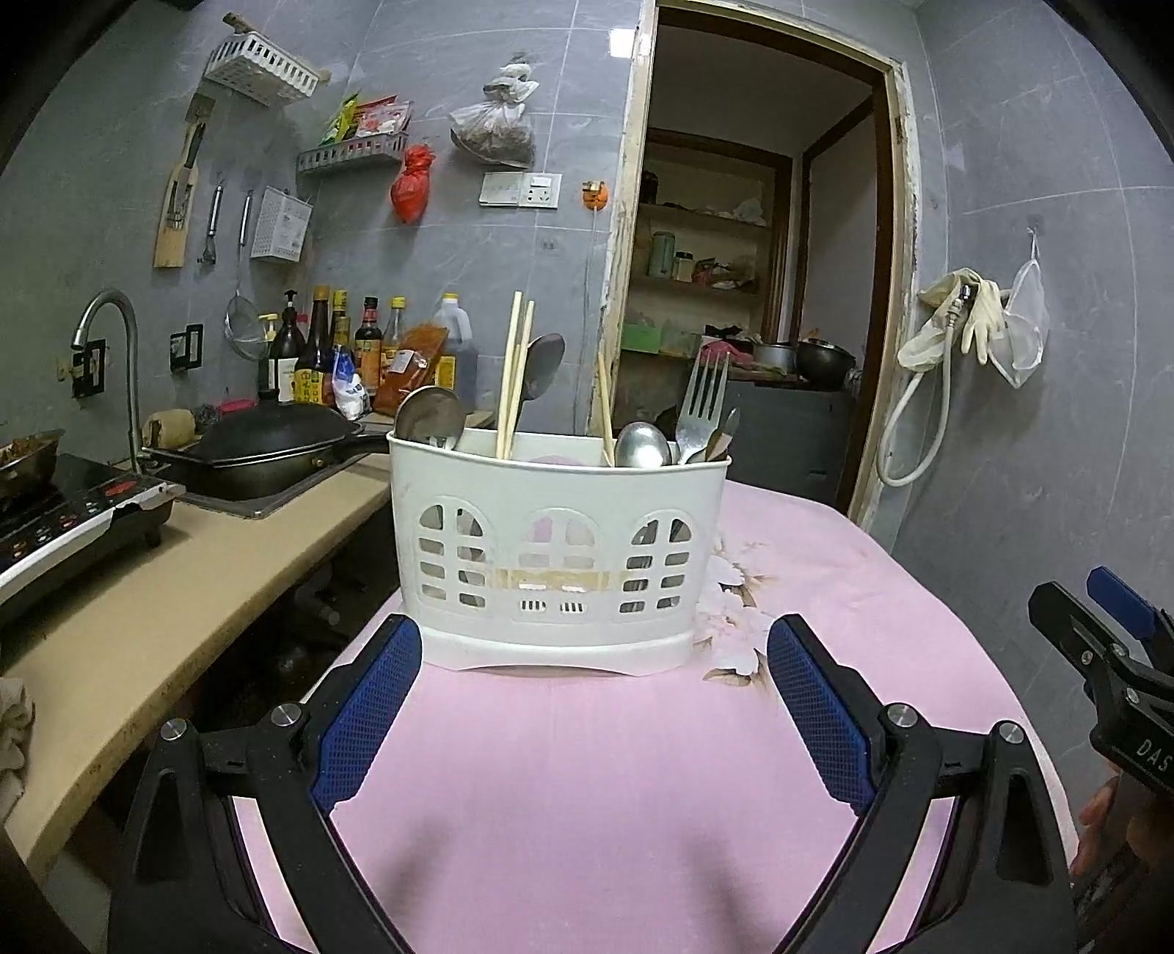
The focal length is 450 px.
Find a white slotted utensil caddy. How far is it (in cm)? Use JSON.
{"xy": [527, 561], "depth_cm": 22.0}
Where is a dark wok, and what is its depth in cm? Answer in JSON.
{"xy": [258, 452], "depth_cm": 45.3}
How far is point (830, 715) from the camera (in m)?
0.07
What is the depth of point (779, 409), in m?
1.30
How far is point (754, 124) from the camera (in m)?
1.55
